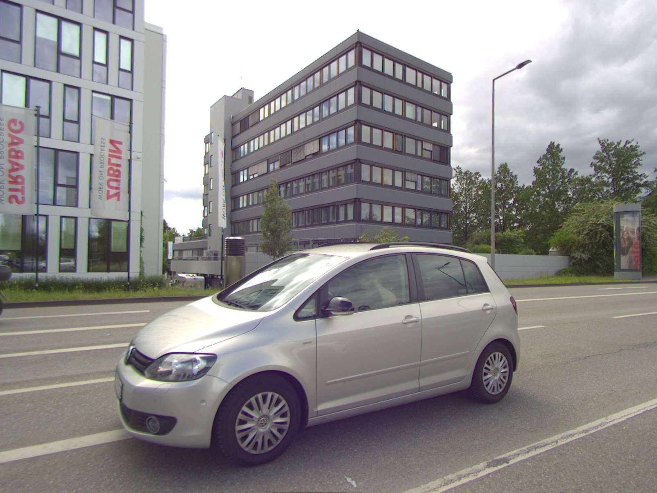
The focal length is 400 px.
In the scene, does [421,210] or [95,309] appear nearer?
[95,309]

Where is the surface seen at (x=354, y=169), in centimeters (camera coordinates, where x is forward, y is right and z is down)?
(3574, 232, -647)

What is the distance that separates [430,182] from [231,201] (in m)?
28.7

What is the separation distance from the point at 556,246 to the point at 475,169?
39538mm

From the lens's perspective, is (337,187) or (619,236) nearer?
(619,236)

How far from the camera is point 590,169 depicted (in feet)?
165

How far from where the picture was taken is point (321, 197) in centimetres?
3904

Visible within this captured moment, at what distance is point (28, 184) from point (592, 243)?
36.1 meters

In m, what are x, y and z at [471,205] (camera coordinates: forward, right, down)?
(66.30, 23.15, -6.40)

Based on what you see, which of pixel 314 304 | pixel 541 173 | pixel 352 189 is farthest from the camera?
pixel 541 173

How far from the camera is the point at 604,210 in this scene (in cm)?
3167

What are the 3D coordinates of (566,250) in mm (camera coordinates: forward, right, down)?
(31512, 18246, 331)

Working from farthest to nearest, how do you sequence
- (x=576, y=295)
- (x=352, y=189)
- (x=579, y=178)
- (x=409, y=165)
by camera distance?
(x=579, y=178) > (x=409, y=165) > (x=352, y=189) > (x=576, y=295)

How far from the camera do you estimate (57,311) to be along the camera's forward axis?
27.7ft

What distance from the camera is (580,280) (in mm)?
22352

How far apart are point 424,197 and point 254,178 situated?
21.4m

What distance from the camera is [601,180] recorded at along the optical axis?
4987 centimetres

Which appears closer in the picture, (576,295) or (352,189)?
(576,295)

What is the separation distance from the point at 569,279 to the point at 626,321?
1346 cm

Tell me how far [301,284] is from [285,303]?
0.26 m

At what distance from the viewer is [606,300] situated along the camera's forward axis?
1358cm

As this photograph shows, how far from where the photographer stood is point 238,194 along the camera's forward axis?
2170 inches

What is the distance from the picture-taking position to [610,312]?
1085cm
